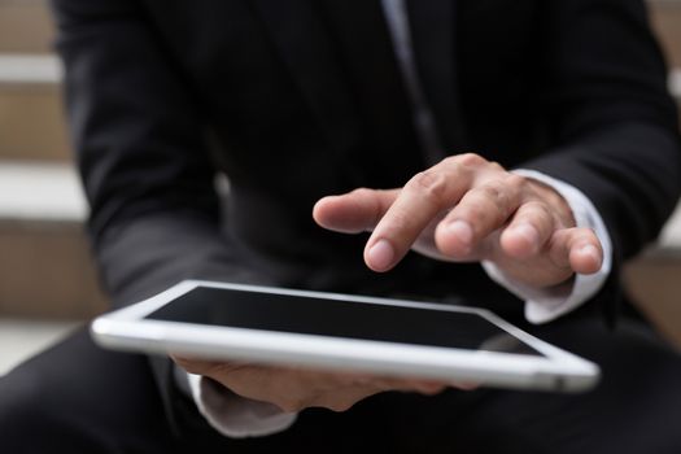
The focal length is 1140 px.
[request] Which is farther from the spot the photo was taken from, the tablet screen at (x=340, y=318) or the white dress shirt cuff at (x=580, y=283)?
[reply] The white dress shirt cuff
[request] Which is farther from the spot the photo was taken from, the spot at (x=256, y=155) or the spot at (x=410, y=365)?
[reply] The spot at (x=256, y=155)
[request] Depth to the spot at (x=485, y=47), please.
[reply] 0.811 meters
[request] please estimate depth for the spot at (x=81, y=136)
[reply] 0.847 meters
